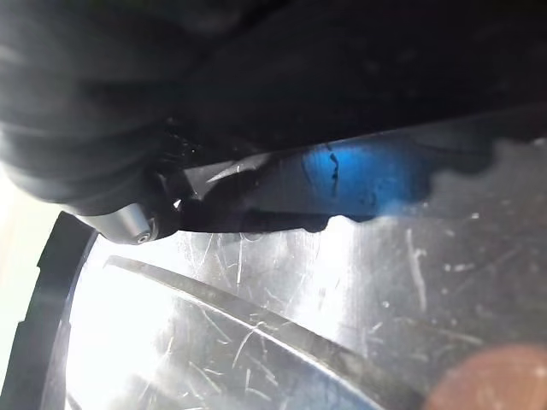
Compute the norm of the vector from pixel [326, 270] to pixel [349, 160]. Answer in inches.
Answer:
Approximately 1.4 inches.
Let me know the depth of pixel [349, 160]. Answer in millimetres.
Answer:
I'd estimate 83 millimetres.
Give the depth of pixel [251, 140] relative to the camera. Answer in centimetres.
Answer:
Close to 9.6 centimetres.
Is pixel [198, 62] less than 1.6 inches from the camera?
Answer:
nope
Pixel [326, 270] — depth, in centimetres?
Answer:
Looks like 8.2 centimetres.
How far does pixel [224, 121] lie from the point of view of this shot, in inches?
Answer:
3.5 inches from the camera.
